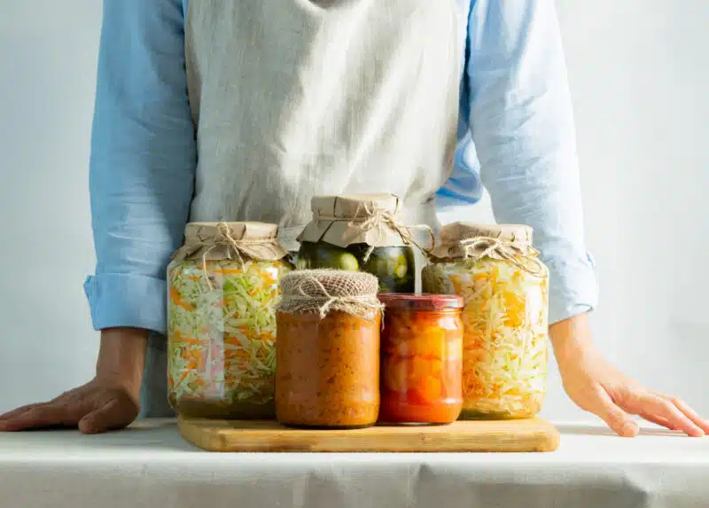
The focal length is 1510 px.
**When you look at this photo, can you tell me which of the two, pixel (106, 109) or pixel (517, 371), is positioned farther away from the camera that took it?**
Comparing how far pixel (106, 109) and pixel (517, 371) are from the camera, the farther is pixel (106, 109).

**Compute the norm of the vector from the jar of shredded cabbage at (224, 320) to the jar of red pepper relish at (421, 359).**
As the crow flies, the jar of shredded cabbage at (224, 320) to the jar of red pepper relish at (421, 359) is 21 centimeters.

**Give the depth of the jar of red pepper relish at (421, 359) relative to the camera.**
The estimated depth of the jar of red pepper relish at (421, 359) from the camera is 152 centimeters.

**What's the camera's distance to the jar of shredded cabbage at (224, 320)?**
As far as I can tell, the jar of shredded cabbage at (224, 320) is 158 centimeters from the camera.

